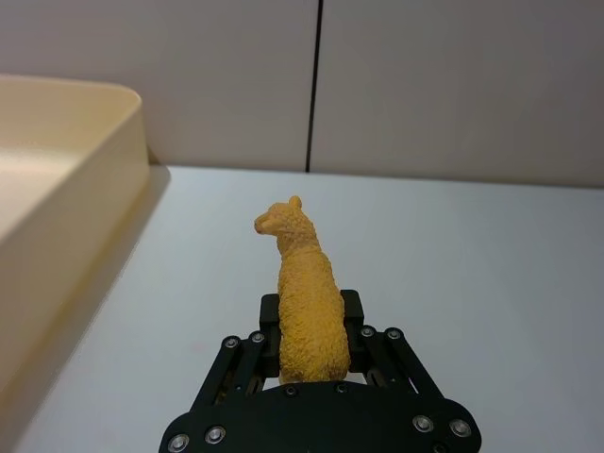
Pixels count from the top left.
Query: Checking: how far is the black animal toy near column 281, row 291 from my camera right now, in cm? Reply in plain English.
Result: I don't see any black animal toy in this image.
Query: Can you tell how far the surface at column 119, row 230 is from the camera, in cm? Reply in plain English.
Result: 29.6 centimetres from the camera.
